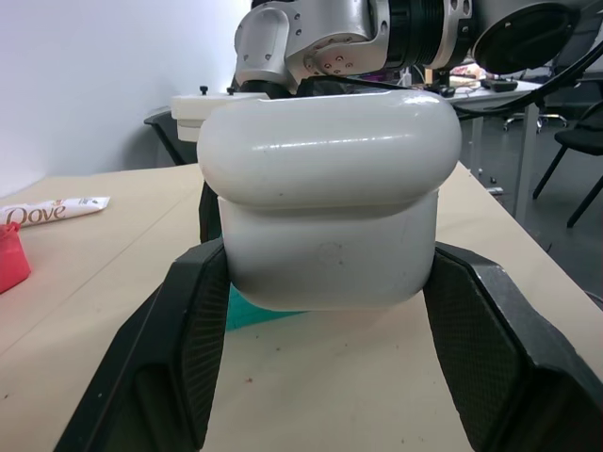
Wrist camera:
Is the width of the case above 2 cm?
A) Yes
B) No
A) Yes
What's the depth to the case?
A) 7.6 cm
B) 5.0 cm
A) 7.6 cm
